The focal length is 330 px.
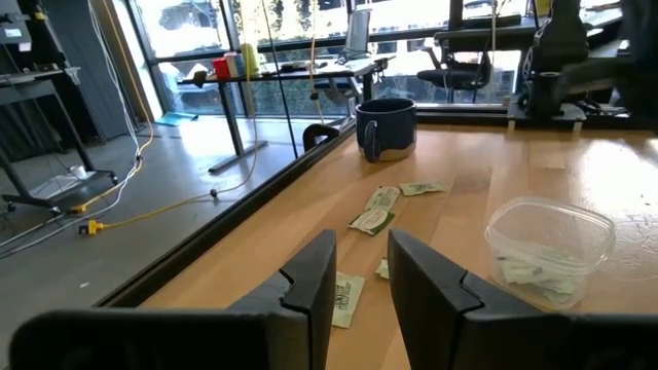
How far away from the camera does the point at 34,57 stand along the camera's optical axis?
256.8 centimetres

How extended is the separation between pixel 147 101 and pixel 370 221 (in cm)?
485.6

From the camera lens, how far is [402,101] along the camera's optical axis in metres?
0.592

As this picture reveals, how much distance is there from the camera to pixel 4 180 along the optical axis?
9.777 feet

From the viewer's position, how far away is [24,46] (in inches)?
97.68

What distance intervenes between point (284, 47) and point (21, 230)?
8.920ft

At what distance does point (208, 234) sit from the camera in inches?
16.11

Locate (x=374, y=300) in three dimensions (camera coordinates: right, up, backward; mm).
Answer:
(38, -101, -299)

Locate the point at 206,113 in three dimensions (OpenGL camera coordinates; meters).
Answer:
(-1.696, 1.009, -4.465)

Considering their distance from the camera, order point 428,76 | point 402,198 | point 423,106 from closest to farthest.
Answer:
point 402,198 → point 423,106 → point 428,76

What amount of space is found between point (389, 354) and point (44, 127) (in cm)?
446.6

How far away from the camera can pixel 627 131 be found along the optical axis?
22.86 inches

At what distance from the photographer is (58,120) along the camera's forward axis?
3237 millimetres

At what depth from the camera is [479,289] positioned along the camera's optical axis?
0.216 ft

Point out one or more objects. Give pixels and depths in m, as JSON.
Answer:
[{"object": "cup", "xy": [389, 132], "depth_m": 0.544}]

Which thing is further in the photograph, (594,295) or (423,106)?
(423,106)

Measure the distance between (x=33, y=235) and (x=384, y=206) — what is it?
284.8 centimetres

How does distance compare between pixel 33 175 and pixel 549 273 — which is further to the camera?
pixel 33 175
